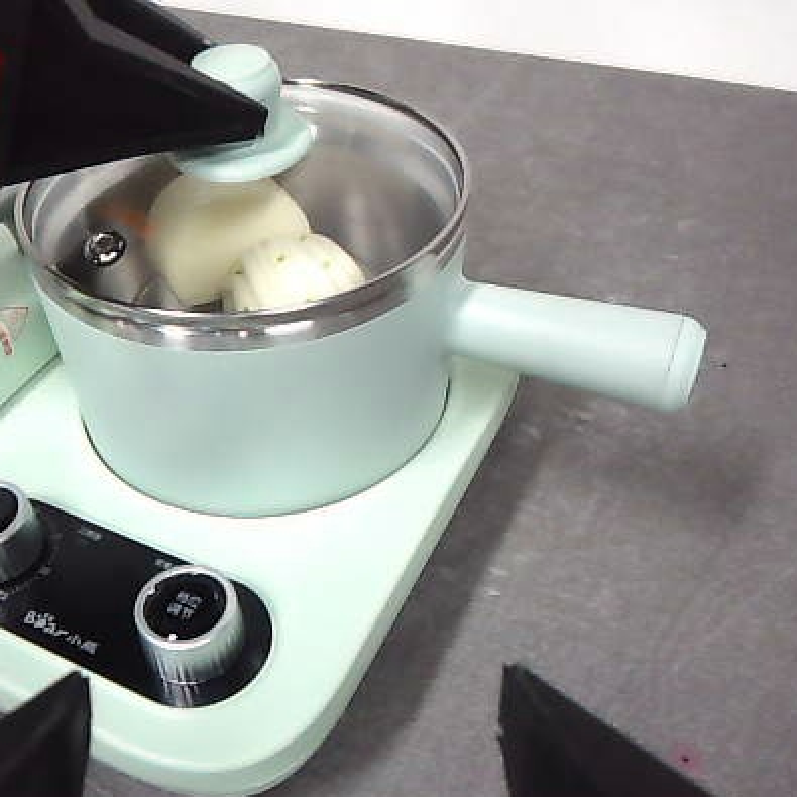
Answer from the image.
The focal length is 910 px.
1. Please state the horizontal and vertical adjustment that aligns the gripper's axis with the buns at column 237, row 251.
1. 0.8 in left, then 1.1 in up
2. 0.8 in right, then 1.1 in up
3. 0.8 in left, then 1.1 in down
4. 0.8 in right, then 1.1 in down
1
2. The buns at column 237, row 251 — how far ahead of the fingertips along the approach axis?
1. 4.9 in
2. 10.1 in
2
